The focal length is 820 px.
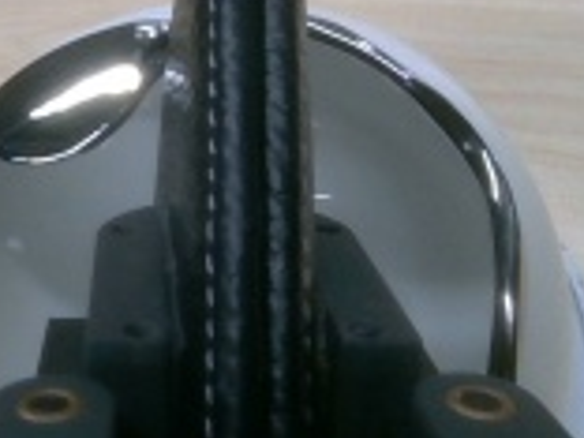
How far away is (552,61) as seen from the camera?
0.830ft

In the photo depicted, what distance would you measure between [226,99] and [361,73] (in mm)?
77

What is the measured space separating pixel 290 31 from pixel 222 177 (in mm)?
17

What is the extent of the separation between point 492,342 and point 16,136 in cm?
9.1

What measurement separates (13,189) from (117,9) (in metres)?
0.20

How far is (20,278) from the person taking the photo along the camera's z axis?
0.592ft

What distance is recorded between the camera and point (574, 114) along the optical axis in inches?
9.61

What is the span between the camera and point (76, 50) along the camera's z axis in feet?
0.49

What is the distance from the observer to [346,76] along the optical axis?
155mm

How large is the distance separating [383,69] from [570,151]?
10.7 cm

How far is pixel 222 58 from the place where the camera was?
8.0 cm

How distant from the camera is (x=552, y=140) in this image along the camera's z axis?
9.56 inches

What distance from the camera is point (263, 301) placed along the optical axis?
0.07 m

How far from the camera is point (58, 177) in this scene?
150mm

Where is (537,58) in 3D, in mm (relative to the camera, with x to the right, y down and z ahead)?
(70, -47, 256)

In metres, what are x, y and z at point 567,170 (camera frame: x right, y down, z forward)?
(0.073, -0.013, 0.238)

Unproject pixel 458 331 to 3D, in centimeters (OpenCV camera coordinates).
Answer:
(2.6, 1.8, 13.8)

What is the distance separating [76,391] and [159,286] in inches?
0.74
